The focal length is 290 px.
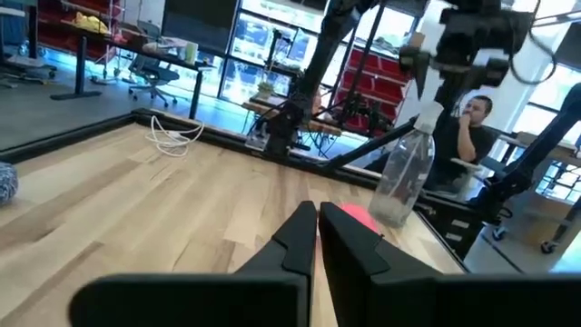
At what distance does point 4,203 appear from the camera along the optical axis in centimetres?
35.7

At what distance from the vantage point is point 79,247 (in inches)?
12.95

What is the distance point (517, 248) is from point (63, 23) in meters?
6.32

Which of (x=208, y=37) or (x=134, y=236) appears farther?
(x=208, y=37)

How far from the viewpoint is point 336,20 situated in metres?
0.66

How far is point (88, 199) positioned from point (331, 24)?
1.922ft

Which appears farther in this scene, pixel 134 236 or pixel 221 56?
pixel 221 56

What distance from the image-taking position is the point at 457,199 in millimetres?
939

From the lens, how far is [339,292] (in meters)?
0.08

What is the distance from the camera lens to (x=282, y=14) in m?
3.74

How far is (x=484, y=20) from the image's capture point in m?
0.51

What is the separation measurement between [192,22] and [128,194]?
4.13m

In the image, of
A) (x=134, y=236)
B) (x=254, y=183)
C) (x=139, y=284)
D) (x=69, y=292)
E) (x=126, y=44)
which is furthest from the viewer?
(x=126, y=44)

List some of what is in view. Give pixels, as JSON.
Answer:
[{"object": "clear plastic bottle", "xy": [404, 177]}]

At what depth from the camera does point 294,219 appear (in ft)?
0.28

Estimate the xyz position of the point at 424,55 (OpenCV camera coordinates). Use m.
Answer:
(0.242, -0.204, 0.535)

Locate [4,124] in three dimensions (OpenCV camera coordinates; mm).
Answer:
(-2390, -351, 2410)

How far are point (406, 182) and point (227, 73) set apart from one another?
3758mm
